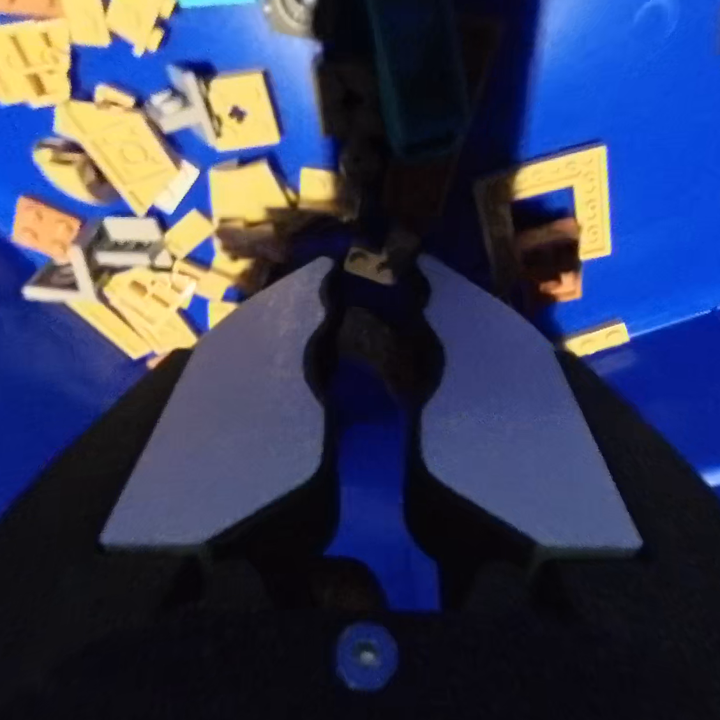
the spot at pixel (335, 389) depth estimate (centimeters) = 19.2
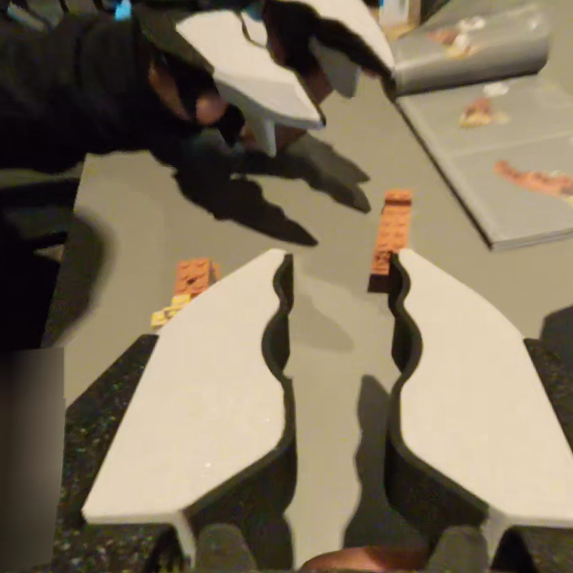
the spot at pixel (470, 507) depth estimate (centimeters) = 6.2
